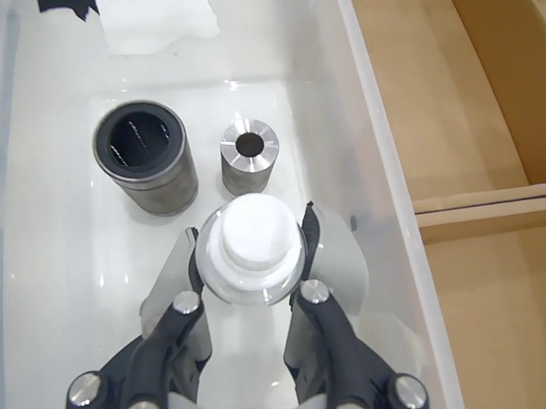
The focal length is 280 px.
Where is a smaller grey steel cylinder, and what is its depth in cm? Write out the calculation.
Pixel: (249, 149)
Edge pixels: (220, 157), (276, 157)
Span in the image = 276 − 220 = 56 px
Real span ≈ 3.5 cm
Depth = focal length × real span ÷ span in the image = 280 × 3.5 ÷ 56 = 17.5 cm
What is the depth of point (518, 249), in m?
0.233
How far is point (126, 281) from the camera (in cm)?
20.7
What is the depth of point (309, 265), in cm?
10.3
